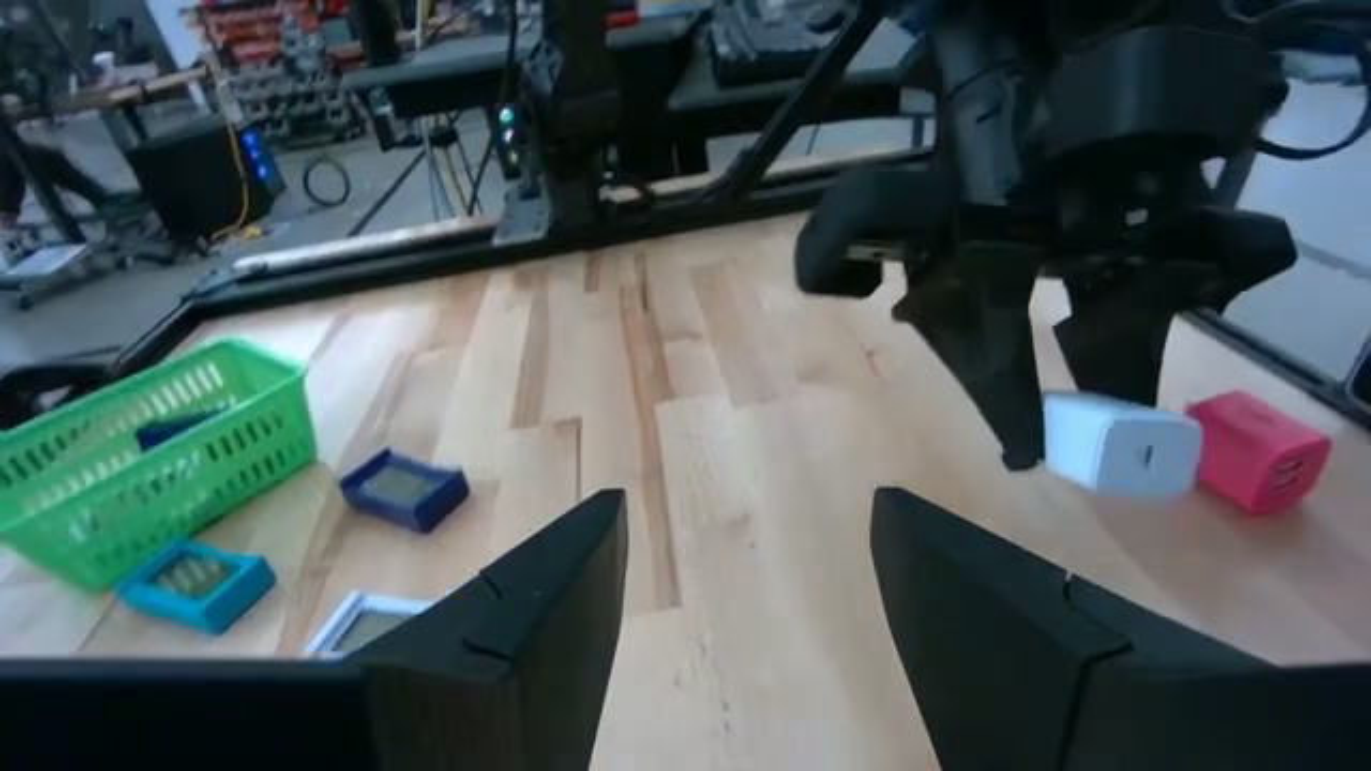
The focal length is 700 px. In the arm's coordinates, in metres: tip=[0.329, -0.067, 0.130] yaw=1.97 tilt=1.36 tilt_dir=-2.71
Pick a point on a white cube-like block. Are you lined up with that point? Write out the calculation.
White cube-like block: at (1125, 446)
Where the gripper would land, going straight down: below the picture
Gap right in the picture: about 0.120 m
Gap up in the picture: about 0.097 m
Picture right, in the arm's axes = (cos(yaw), sin(yaw)) = (cos(1.97), sin(1.97)) = (-0.389, 0.921)
Picture up, in the arm's axes = (-sin(yaw), cos(yaw)) = (-0.921, -0.389)
Move = gap right * picture right + gap up * picture up = 0.120 * (-0.389, 0.921) + 0.097 * (-0.921, -0.389) = (-0.136, 0.073) m
Goal = tip + move = (0.329, -0.067) + (-0.136, 0.073) = (0.193, 0.006) m
Length of the move = sqrt((-0.136)^2 + 0.073^2) = 0.154 m
Lined up (within 0.02 m)? 0.154 >= 0.02, so no
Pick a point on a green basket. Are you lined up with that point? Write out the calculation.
Green basket: at (101, 500)
Where the gripper would land, going straight down: below the picture
Gap right in the picture: about -0.307 m
Gap up in the picture: about 0.165 m
Picture right, in the arm's axes = (cos(yaw), sin(yaw)) = (cos(1.97), sin(1.97)) = (-0.389, 0.921)
Picture up, in the arm's axes = (-sin(yaw), cos(yaw)) = (-0.921, -0.389)
Move = gap right * picture right + gap up * picture up = -0.307 * (-0.389, 0.921) + 0.165 * (-0.921, -0.389) = (-0.033, -0.347) m
Goal = tip + move = (0.329, -0.067) + (-0.033, -0.347) = (0.296, -0.414) m
Length of the move = sqrt((-0.033)^2 + (-0.347)^2) = 0.349 m
Lined up (within 0.02 m)? 0.349 >= 0.02, so no
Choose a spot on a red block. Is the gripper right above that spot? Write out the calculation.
Red block: at (1264, 459)
Where the gripper would land, going straight down: below the picture
Gap right in the picture: about 0.195 m
Gap up in the picture: about 0.127 m
Picture right, in the arm's axes = (cos(yaw), sin(yaw)) = (cos(1.97), sin(1.97)) = (-0.389, 0.921)
Picture up, in the arm's axes = (-sin(yaw), cos(yaw)) = (-0.921, -0.389)
Move = gap right * picture right + gap up * picture up = 0.195 * (-0.389, 0.921) + 0.127 * (-0.921, -0.389) = (-0.193, 0.130) m
Goal = tip + move = (0.329, -0.067) + (-0.193, 0.130) = (0.136, 0.063) m
Length of the move = sqrt((-0.193)^2 + 0.130^2) = 0.233 m
Lined up (within 0.02 m)? 0.233 >= 0.02, so no
